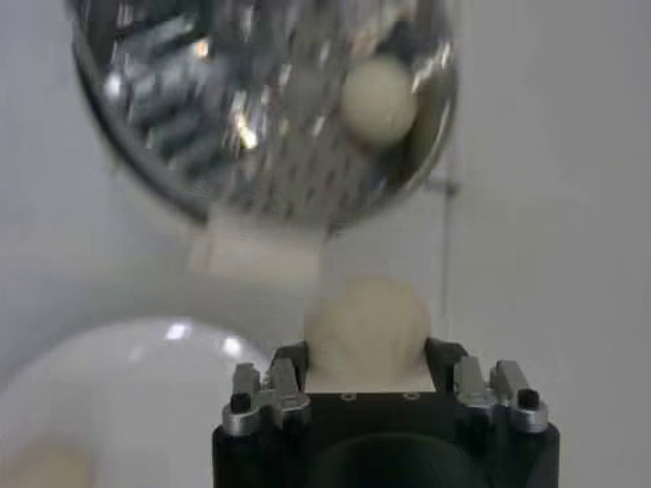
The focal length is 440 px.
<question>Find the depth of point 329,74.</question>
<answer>approximately 409 millimeters</answer>
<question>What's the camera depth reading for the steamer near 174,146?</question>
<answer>approximately 345 millimeters</answer>
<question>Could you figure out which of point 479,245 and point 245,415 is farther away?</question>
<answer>point 479,245</answer>
